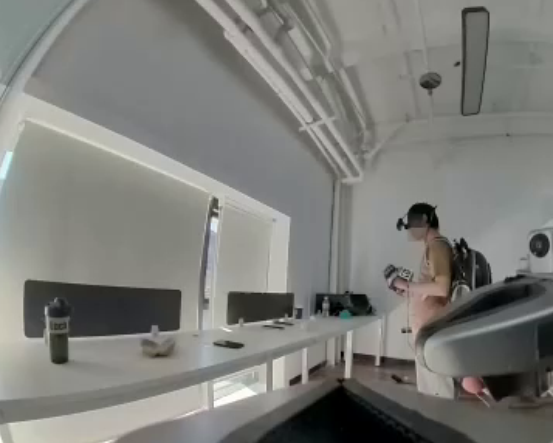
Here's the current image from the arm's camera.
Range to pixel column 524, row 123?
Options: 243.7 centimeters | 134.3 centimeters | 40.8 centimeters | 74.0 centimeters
243.7 centimeters
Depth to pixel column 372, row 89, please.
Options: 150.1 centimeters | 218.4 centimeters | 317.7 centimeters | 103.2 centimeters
317.7 centimeters
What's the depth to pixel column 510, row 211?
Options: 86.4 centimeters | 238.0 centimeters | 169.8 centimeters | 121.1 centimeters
238.0 centimeters
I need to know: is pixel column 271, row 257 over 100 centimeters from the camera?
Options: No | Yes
Yes
